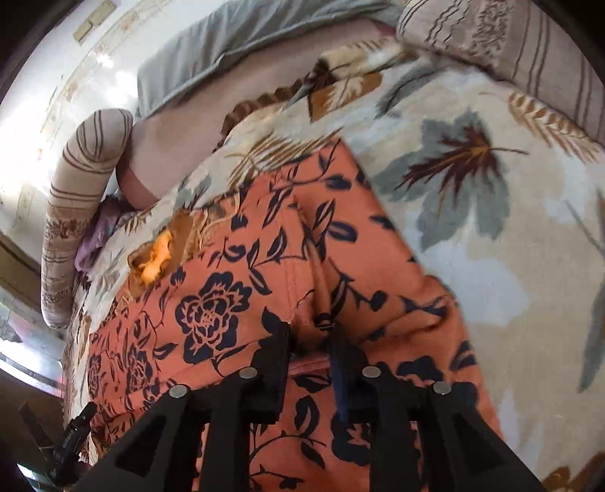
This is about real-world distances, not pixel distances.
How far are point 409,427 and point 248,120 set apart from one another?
0.448 meters

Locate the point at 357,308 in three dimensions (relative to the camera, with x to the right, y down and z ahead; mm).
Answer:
(28, 23, 123)

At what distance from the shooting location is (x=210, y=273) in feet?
0.617

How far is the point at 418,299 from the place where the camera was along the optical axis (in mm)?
105

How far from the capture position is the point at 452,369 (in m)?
0.085

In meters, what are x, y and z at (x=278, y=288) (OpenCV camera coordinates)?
(-0.018, 0.015, 0.150)

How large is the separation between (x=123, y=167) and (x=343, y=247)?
1.814ft

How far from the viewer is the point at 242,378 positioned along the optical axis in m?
0.076

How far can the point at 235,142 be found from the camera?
0.346 meters

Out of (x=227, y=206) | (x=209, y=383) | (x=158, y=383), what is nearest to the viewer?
(x=209, y=383)

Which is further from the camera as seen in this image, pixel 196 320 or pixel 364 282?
pixel 196 320

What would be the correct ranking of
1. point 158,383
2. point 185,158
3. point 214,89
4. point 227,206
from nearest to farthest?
point 158,383 → point 227,206 → point 214,89 → point 185,158

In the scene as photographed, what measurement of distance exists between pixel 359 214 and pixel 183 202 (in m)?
0.316

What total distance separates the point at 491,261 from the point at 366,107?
0.246 metres

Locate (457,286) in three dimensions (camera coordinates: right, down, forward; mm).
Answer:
(86, 12, 112)

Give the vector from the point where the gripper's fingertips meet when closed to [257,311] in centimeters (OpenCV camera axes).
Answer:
(-3.3, -0.6, 1.9)

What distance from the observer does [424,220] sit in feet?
0.464

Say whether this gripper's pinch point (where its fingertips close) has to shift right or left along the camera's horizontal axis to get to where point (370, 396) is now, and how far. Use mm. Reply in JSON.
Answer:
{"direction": "right", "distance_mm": 22}

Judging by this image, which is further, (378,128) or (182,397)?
(378,128)

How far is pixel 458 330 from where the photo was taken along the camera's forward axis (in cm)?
9.3

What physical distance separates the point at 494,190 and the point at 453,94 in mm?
170

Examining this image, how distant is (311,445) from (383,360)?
63mm

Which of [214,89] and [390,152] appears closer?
[390,152]

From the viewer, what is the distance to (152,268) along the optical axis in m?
0.254

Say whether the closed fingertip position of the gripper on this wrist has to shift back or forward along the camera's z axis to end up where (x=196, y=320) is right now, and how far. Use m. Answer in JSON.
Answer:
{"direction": "forward", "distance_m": 0.036}

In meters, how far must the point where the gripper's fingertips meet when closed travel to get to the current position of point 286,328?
0.019

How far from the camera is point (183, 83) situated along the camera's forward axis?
0.873 ft
